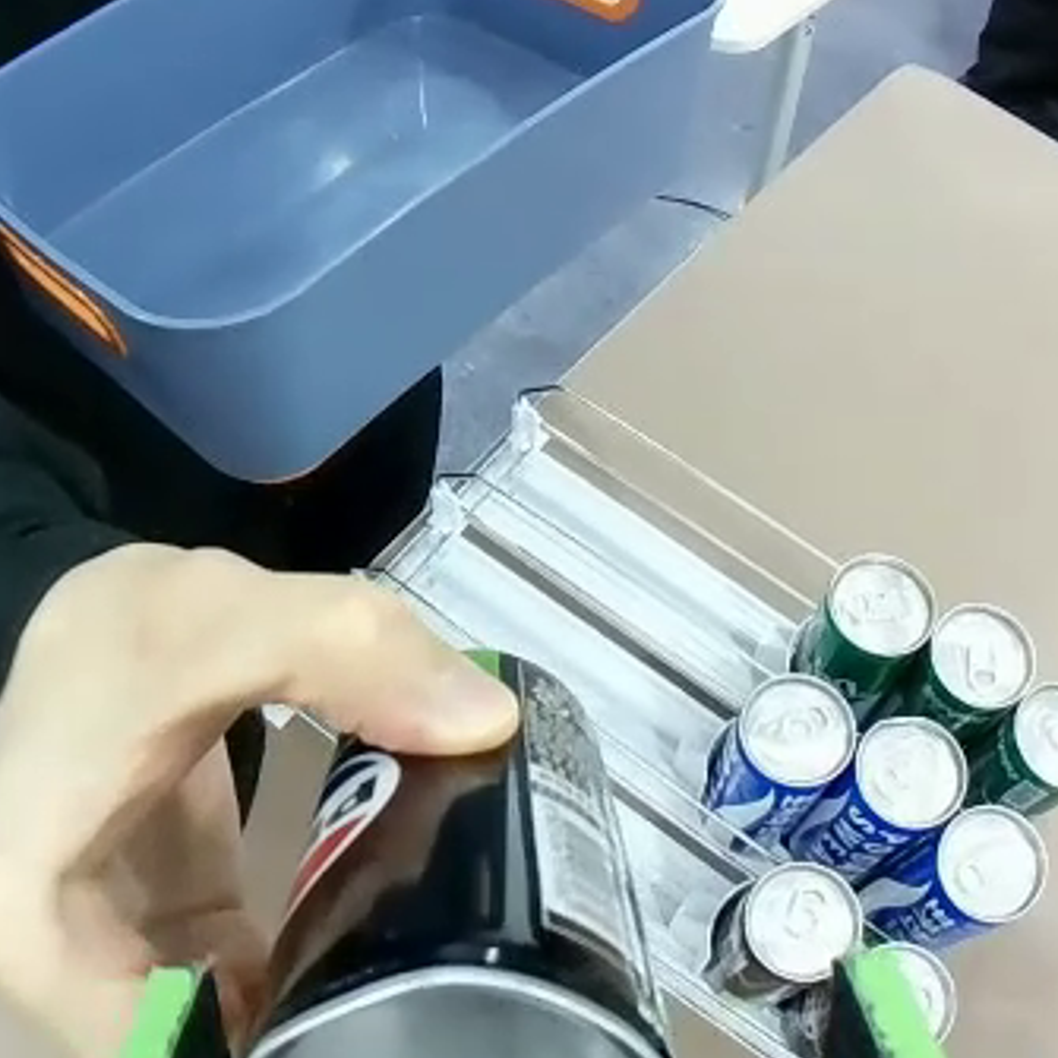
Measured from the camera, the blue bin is 47.4 cm away.
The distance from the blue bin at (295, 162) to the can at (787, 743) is 33.7 cm.
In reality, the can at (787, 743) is 4.8 cm wide.
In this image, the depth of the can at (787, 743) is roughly 47.7 cm.
